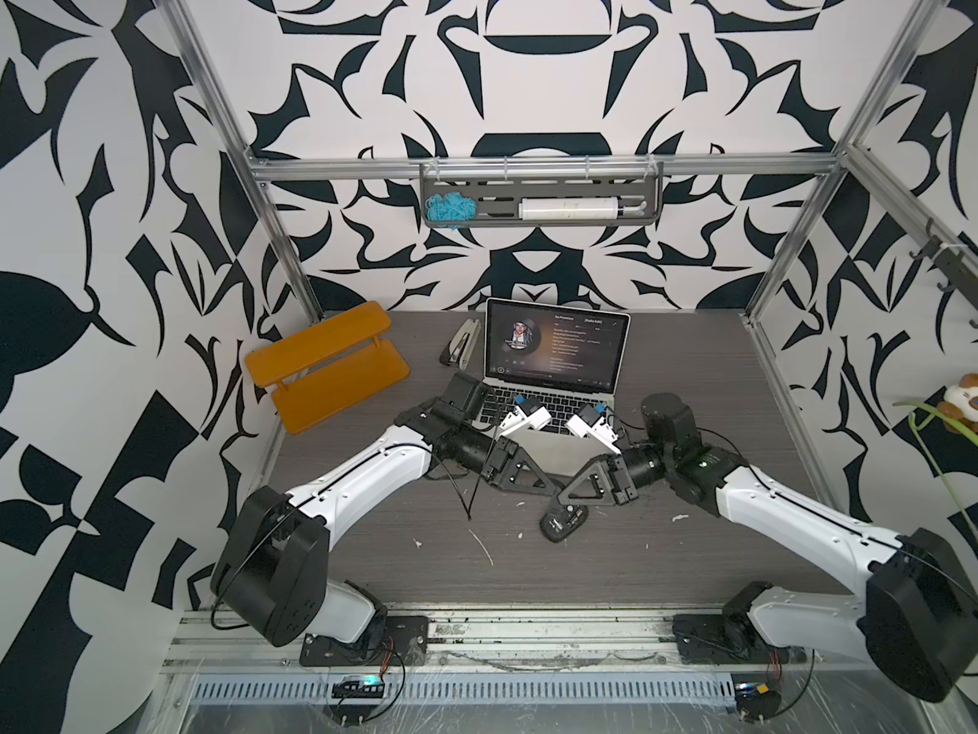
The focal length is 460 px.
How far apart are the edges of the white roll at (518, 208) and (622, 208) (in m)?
0.204
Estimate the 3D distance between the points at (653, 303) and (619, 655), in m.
0.824
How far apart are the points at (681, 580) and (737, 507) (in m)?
0.325
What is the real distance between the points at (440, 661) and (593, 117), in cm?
98.8
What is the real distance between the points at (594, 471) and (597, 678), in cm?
34.2
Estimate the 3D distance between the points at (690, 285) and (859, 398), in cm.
45.5
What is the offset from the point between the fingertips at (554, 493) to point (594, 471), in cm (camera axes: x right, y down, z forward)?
5.6, -3.5, -1.2
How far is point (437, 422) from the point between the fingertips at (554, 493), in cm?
19.8
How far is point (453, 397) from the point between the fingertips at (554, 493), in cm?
20.1
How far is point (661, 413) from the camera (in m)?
0.630
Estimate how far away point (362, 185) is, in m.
0.984
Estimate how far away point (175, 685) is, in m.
0.714
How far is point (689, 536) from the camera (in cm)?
86.0
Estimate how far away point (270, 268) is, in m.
1.064
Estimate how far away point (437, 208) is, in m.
0.920
